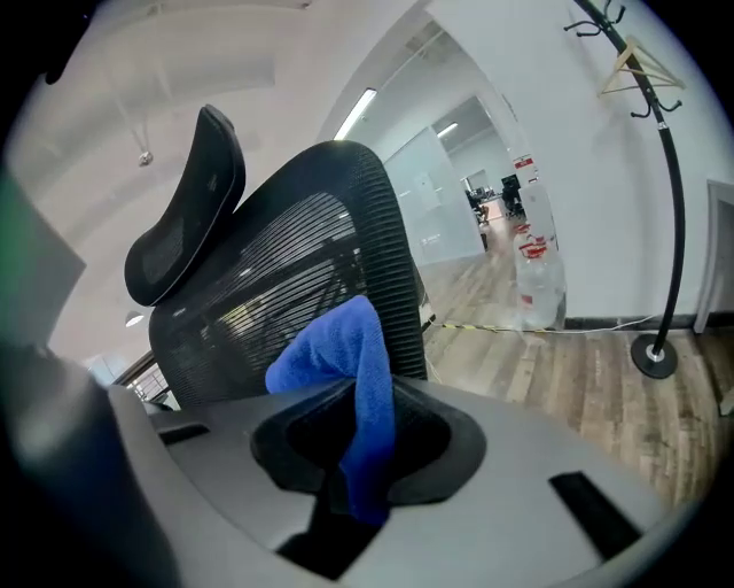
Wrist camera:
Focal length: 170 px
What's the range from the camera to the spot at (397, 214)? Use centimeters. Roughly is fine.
11cm
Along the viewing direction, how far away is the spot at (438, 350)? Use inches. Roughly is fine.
49in
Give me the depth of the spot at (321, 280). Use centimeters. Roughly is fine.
15cm
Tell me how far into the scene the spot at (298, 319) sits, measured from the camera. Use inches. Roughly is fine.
6in
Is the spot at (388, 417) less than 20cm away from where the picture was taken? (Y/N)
Y
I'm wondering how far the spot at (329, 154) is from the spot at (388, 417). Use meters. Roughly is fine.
0.19m
